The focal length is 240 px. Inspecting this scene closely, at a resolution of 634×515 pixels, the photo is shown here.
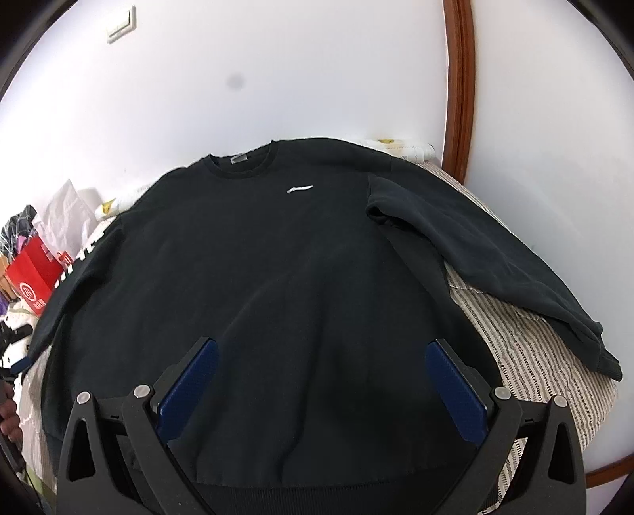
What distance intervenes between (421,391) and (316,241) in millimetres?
204

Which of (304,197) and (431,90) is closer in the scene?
(304,197)

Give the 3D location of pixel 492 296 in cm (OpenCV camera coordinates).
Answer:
(19.7, 3.5, 23.3)

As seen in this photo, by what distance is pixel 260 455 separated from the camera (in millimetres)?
126

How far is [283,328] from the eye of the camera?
0.21 m

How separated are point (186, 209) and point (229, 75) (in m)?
0.31

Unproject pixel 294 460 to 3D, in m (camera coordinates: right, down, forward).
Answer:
(-0.019, 0.131, 0.126)

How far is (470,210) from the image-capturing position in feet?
1.07

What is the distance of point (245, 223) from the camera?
345mm

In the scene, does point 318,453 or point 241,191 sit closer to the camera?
point 318,453

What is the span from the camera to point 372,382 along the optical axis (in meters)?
0.17

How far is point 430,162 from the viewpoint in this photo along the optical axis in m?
0.57

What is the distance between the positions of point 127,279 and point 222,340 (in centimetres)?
21.1

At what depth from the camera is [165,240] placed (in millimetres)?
332

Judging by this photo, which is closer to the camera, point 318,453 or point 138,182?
point 318,453

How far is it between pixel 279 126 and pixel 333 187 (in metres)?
0.22

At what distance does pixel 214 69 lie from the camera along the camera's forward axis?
1.193 feet

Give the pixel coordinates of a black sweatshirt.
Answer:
(277,277)

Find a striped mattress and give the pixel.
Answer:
(527,357)
